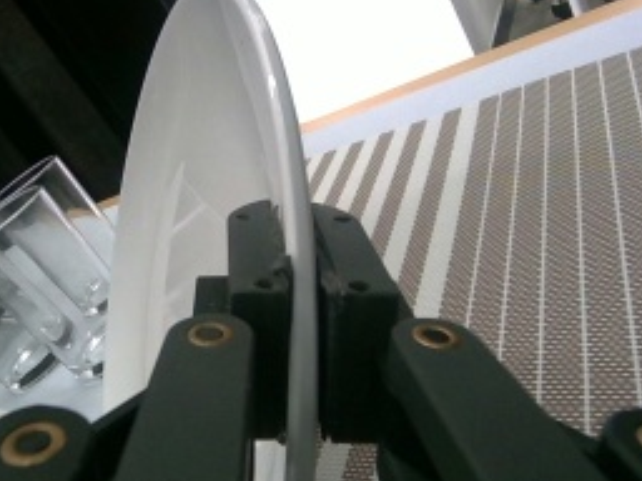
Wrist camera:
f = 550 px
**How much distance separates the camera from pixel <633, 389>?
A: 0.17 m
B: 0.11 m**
A

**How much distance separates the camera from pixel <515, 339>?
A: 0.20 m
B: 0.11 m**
A

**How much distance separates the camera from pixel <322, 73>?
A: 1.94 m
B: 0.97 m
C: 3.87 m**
A

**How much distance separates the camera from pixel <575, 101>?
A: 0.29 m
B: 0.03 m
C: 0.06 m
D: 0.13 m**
A

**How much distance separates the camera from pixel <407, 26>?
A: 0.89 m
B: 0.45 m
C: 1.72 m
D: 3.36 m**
C

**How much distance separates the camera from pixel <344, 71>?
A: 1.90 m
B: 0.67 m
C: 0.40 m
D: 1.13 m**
A

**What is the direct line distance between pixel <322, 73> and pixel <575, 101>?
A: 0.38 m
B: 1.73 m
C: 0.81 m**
B

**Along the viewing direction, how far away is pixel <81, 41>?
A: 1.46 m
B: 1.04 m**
A

